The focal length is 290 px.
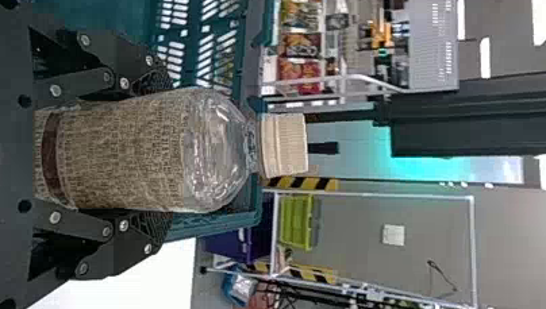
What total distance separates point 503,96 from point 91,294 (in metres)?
1.43

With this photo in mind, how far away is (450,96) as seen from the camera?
1225mm

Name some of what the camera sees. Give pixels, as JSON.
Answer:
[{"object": "bottle", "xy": [145, 150]}]

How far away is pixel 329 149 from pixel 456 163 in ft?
2.84

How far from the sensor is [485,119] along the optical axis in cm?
114.7

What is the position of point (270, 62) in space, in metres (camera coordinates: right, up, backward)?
(-0.011, 0.538, -1.716)

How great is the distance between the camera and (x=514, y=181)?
5.528ft

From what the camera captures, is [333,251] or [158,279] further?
[333,251]

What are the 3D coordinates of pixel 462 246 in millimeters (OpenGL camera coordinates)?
(1139, -552, -1721)

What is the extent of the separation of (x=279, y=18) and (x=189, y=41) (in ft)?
3.78

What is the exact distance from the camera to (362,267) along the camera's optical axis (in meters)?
1.94

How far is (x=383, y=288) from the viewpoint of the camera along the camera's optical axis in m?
1.78

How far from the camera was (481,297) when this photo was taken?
1.65m

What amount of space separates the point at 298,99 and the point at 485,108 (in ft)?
2.71

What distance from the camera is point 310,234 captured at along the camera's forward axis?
6.008 feet

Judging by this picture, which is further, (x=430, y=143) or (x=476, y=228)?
(x=476, y=228)

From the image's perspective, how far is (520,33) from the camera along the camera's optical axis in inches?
151.49

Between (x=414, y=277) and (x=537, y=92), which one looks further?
(x=414, y=277)
